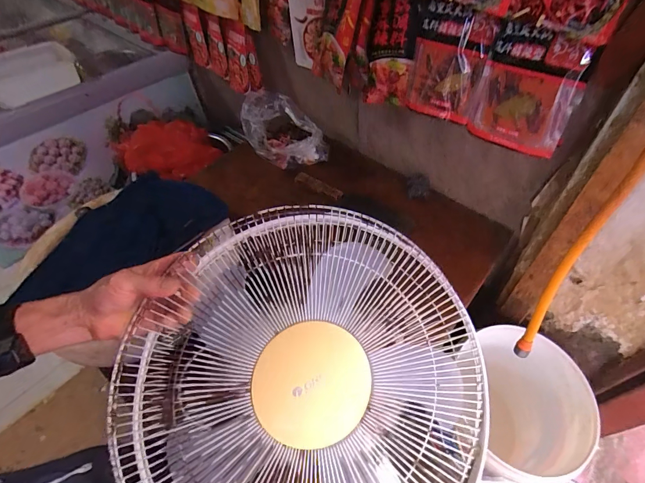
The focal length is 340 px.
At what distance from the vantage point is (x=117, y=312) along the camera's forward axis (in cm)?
40.8

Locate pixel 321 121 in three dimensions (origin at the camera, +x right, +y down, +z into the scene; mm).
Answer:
(4, -402, 1129)

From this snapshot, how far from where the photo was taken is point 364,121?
0.96 metres

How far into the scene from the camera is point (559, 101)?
514mm

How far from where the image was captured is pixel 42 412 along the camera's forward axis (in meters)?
1.34

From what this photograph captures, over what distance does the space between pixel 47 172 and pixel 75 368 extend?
0.79m

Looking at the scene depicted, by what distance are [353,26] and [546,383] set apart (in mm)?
927

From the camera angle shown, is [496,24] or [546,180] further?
[546,180]

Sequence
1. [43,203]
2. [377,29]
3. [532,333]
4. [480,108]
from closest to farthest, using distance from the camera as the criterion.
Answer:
[532,333], [480,108], [377,29], [43,203]

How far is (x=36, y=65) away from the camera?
1318 mm

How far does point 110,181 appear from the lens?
4.609ft

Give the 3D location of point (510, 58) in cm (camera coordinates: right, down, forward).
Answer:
(31.8, -30.8, 53.9)

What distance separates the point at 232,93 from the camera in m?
1.34

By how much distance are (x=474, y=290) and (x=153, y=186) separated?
2.561ft

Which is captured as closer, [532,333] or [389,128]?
[532,333]

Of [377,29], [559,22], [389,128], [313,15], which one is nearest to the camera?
[559,22]

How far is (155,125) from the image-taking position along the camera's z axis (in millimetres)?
1199

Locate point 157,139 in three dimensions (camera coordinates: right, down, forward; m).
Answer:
(-0.535, -0.341, 1.172)

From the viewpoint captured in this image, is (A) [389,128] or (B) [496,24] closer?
(B) [496,24]

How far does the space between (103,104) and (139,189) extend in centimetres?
66.2

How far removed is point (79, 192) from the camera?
4.477 ft

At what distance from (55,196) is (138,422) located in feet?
3.95

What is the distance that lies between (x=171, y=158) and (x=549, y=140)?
108.0 cm
